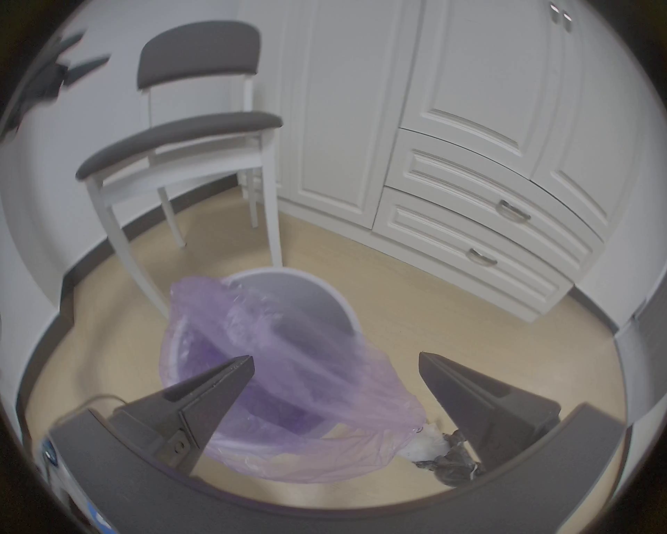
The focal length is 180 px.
(1) From where this photo was taken, how far away is point (406, 108)? A rough figure will do.
Solution: That's 37 centimetres.
(2) Depth to point (261, 211), please. A rough figure will do.
Solution: The camera is 87 centimetres from point (261, 211).
(3) between point (408, 119) and point (428, 188) which is further from camera
Solution: Farther: point (428, 188)
(4) I'd like to know how much farther point (493, 250) is than point (304, 291) from where the camera is. A rough figure will do.
Solution: My estimate is 19 centimetres.
(5) Please report the distance between the lens and point (391, 302). A rough figure will do.
Solution: 54 centimetres or so.
(6) Roughly how far is point (304, 291) from point (428, 188) in the actual scene? A rough figure will do.
Solution: They're about 47 centimetres apart.
